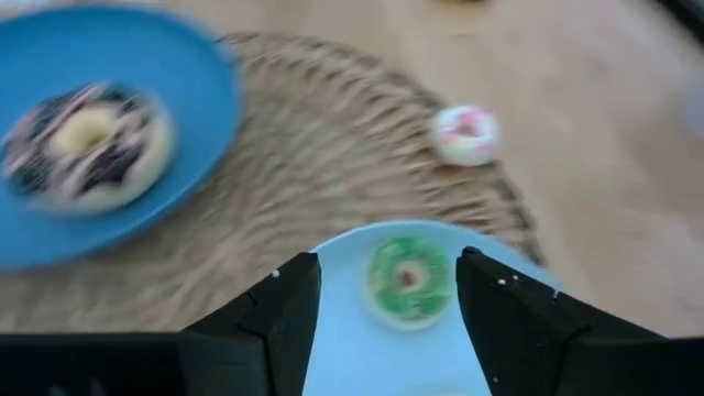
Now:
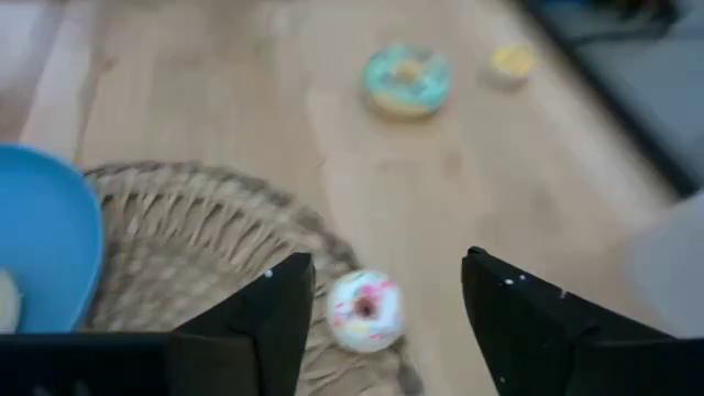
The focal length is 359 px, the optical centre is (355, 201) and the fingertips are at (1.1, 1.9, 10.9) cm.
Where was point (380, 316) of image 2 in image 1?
[481, 133]
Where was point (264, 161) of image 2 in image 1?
[346, 34]
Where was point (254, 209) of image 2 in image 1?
[347, 69]
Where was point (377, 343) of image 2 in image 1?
[481, 155]
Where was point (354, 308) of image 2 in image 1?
[457, 129]
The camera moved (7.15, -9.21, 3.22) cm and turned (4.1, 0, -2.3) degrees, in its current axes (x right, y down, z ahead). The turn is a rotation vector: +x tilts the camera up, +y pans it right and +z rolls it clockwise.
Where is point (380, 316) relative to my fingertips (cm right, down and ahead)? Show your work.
Same point in image 1: (481, 133)
Lens distortion: small
With the camera's turn undone = (481, 133) rotated by (-4.1, 0, 2.3) degrees = (482, 164)
Disparity in y = 164 - 316 = -152 px
Pixels from centre = 164 - 201 = -37 px
Depth = (focal length * move down - pixels from centre * move ahead) / disparity = (359 * (-9.21) - (-37) * 3.22) / (-152) = (-3306.39 - (-119.14)) / (-152) = -3187.25 / (-152) = 21.0 cm
Right of the camera = (x - centre x) * depth / focal length = (380 - 355) * 21.0 / 359 = 1.5 cm
Down from the camera = (y - centre y) * depth / focal length = (316 - 201) * 21.0 / 359 = 6.7 cm
From the fingertips = (right, down, depth) - fingertips = (1.5, 6.7, 21.0) - (1.1, 1.9, 10.9) = (0.4, 4.8, 10.1) cm
Would closing now pinch that exact spot? no
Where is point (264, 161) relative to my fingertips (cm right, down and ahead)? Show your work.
Same point in image 1: (346, 34)
Lens distortion: small
With the camera's turn undone = (346, 34) rotated by (-4.1, 0, 2.3) degrees = (352, 64)
Disparity in y = 64 - 161 = -97 px
Pixels from centre = 64 - 201 = -137 px
Depth = (focal length * move down - pixels from centre * move ahead) / disparity = (359 * (-9.21) - (-137) * 3.22) / (-97) = (-3306.39 - (-441.14)) / (-97) = -2865.25 / (-97) = 29.5 cm
Right of the camera = (x - centre x) * depth / focal length = (264 - 355) * 29.5 / 359 = -7.5 cm
Down from the camera = (y - centre y) * depth / focal length = (161 - 201) * 29.5 / 359 = -3.3 cm
From the fingertips = (right, down, depth) - fingertips = (-7.5, -3.3, 29.5) - (1.1, 1.9, 10.9) = (-8.6, -5.2, 18.6) cm
Would closing now pinch that exact spot? no
